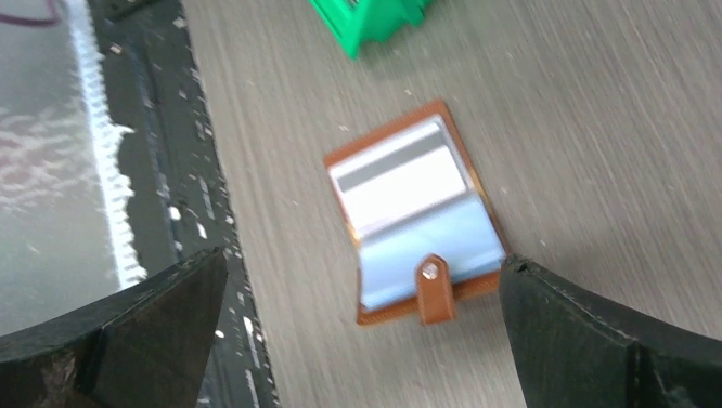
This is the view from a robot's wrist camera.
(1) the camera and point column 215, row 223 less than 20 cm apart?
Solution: no
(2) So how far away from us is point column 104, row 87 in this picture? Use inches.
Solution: 18.0 in
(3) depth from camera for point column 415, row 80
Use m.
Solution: 0.358 m
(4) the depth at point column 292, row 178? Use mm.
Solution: 384 mm
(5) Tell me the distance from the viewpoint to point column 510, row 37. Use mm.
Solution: 338 mm
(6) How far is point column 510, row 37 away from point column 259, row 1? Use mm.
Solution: 218 mm
